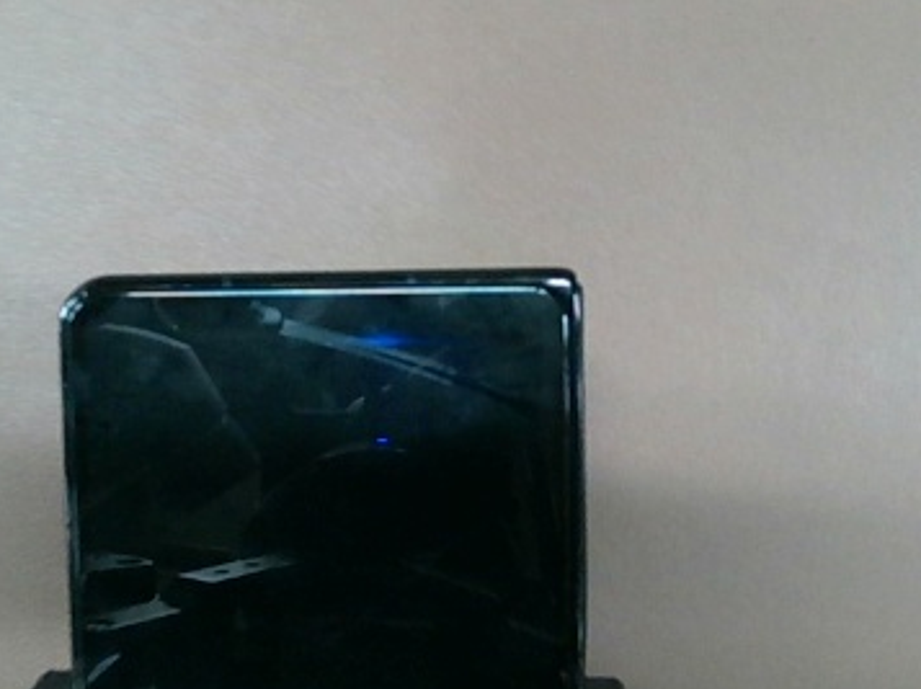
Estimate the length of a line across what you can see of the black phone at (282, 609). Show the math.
Actual span ≈ 6.7 cm
Edges: (74, 613), (582, 605)
Span in pixels = sqrt((582 - 74)^2 + (613 - 605)^2) = 508 px
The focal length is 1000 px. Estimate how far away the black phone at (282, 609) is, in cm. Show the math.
Depth = focal length * actual span / span in pixels = 1000 * 6.7 / 508 = 13.2 cm
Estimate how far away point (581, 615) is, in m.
0.131
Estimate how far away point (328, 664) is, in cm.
13.0
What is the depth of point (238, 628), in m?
0.130
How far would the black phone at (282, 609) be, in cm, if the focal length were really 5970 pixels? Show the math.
Depth = focal length * actual span / span in pixels = 5970 * 6.7 / 508 = 78.7 cm
